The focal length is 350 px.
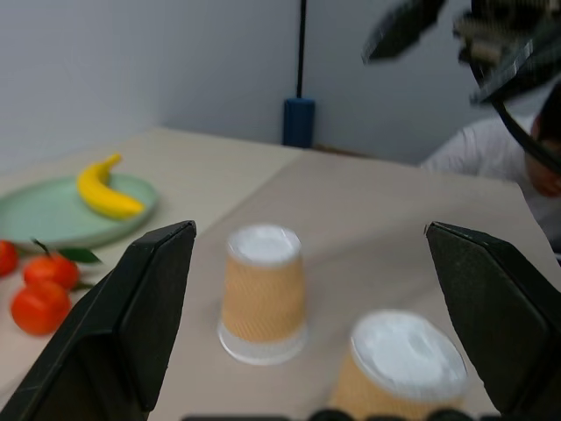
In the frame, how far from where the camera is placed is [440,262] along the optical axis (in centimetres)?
9.5

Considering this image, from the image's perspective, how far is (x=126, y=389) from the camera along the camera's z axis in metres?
0.064

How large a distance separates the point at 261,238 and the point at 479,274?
0.188m

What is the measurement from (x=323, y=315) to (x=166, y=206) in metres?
0.284

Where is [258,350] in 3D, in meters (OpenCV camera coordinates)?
(-0.016, 0.100, 0.249)

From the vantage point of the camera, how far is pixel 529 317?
0.062 m

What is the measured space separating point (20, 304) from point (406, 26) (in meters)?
0.323

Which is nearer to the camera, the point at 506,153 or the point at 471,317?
the point at 471,317

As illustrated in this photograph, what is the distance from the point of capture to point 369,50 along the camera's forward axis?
0.200 meters

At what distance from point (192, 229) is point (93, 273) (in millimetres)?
291

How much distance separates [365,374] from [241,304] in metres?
0.105

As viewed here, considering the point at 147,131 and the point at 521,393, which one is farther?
the point at 147,131

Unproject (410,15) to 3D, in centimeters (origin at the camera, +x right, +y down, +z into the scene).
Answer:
(7.1, -10.7, 18.7)

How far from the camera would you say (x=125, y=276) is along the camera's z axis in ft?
0.218

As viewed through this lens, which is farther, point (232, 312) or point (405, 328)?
point (232, 312)

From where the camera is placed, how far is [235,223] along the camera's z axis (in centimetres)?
44.1

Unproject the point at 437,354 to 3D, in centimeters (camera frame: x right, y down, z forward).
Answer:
(7.4, 6.7, 16.2)

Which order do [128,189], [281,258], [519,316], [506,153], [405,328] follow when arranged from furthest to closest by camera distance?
1. [506,153]
2. [128,189]
3. [281,258]
4. [405,328]
5. [519,316]

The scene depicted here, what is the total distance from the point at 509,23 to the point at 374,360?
17.9 cm

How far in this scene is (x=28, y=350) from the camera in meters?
0.254

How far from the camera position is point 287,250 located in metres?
0.241

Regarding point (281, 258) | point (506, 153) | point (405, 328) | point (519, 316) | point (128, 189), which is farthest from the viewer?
point (506, 153)

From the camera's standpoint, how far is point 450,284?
8.9 centimetres
